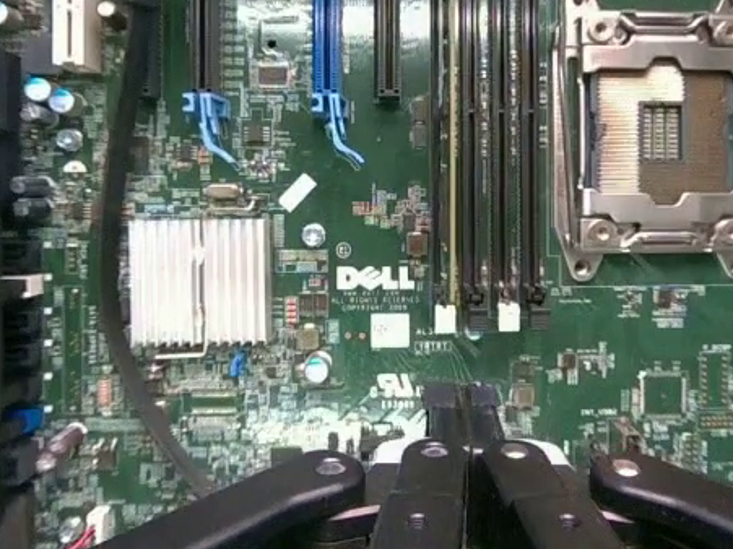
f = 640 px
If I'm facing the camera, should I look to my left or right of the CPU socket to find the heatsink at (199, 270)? Right.
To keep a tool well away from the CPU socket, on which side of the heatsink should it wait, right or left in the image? Left.
